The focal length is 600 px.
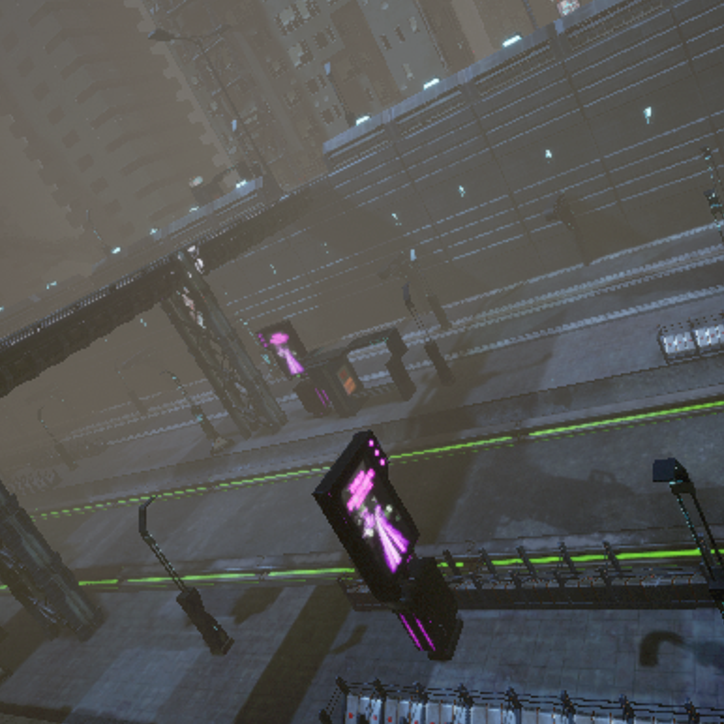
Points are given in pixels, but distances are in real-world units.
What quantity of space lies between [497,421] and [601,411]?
17.2 feet

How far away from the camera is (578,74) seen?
101 ft

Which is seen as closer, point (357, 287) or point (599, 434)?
point (599, 434)

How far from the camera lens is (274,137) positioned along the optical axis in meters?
55.5

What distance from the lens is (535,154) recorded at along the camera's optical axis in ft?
113

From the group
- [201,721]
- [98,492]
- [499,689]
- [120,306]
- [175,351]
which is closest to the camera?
[499,689]

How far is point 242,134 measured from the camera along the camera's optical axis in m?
57.1

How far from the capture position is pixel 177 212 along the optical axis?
70.9 meters

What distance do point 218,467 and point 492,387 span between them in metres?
18.9

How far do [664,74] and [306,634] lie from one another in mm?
30914

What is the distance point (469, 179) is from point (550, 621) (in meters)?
28.4

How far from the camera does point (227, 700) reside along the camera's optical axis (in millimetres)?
19951

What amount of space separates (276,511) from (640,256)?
2431cm

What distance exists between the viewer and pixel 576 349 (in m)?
27.3

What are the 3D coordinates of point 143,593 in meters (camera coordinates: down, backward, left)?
(9.63, -28.54, 9.15)

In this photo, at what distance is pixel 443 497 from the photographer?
24906 millimetres

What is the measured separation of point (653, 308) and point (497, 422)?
9181 millimetres

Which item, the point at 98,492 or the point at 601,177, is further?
the point at 98,492

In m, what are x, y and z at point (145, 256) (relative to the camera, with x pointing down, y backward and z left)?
(-9.87, -55.18, 19.12)

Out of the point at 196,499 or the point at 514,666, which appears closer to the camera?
the point at 514,666

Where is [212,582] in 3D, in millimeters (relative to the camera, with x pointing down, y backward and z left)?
(9216, -28303, 6218)

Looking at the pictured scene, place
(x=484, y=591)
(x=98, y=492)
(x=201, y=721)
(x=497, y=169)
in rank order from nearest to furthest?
(x=484, y=591) < (x=201, y=721) < (x=497, y=169) < (x=98, y=492)

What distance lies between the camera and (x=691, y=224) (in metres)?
32.6
